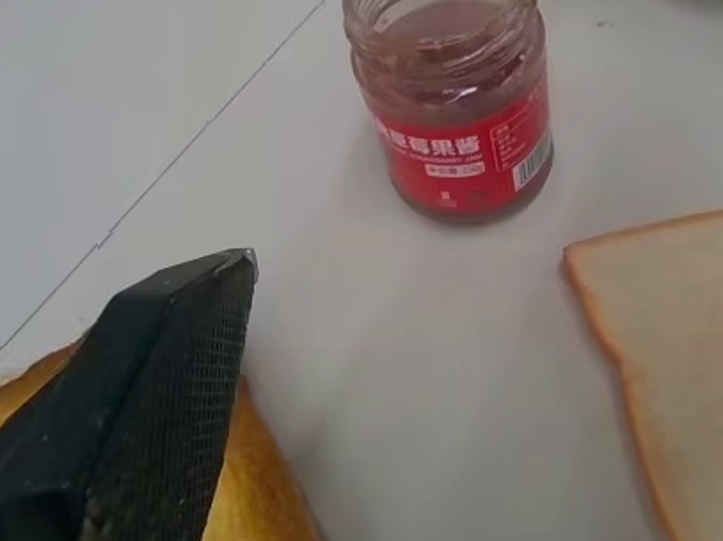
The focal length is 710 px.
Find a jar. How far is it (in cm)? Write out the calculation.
Position in the image: (441, 107)
Edge pixels: (363, 95), (544, 58)
Apparent span = √((544 − 363)² + (95 − 58)²) = 185 px
Real span ≈ 5.3 cm
Distance = focal length × real span / apparent span = 710 × 5.3 / 185 = 20.3 cm
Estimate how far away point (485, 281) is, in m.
0.231
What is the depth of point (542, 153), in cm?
22.9
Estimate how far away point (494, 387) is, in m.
0.209
